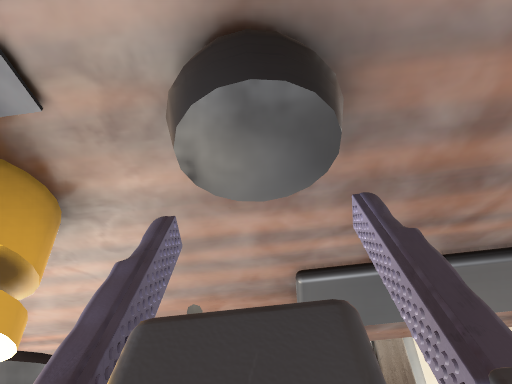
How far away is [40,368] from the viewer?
454 mm

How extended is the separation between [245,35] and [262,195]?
70mm

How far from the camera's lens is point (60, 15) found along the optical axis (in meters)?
0.137

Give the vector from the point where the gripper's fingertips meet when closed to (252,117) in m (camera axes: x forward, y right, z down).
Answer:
(-0.037, -0.005, -0.041)

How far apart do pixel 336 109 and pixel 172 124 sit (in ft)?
0.216

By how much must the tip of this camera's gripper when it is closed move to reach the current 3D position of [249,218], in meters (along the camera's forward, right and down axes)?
(0.082, -0.009, 0.005)

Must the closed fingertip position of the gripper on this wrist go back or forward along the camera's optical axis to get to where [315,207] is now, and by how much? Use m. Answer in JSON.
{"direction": "forward", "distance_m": 0.077}

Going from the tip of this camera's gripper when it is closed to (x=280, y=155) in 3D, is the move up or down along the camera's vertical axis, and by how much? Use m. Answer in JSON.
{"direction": "up", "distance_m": 0.028}

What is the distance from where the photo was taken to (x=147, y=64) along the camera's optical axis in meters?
0.155

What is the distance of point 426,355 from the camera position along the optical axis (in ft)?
0.302

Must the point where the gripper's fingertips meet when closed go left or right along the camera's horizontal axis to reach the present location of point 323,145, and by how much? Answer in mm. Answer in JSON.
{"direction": "right", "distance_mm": 24}

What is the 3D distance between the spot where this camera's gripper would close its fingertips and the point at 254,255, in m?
0.129

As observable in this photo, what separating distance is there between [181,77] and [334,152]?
0.229 feet

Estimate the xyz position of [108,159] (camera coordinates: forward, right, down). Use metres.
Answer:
(0.198, -0.081, -0.018)

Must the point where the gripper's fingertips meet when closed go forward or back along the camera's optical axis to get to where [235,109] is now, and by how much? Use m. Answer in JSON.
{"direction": "back", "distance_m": 0.038}

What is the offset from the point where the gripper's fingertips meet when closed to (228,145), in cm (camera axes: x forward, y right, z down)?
(-2.7, -1.5, -3.2)

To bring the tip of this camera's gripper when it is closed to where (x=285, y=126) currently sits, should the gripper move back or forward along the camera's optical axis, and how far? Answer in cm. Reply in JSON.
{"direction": "back", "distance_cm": 3.3}

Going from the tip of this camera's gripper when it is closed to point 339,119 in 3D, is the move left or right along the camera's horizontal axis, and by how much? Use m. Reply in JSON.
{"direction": "right", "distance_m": 0.029}

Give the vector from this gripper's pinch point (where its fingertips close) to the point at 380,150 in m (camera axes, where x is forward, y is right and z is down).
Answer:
(0.037, 0.067, -0.037)

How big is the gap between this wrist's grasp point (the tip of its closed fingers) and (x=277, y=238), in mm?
108
